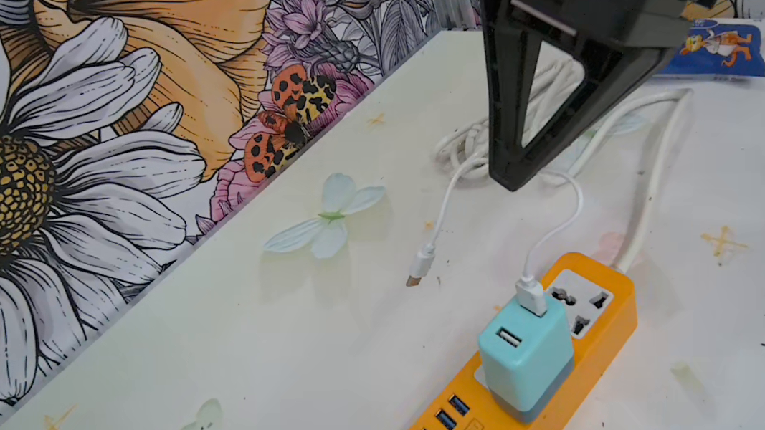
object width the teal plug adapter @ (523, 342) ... 2 inches.
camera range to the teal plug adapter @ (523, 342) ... 9 inches.
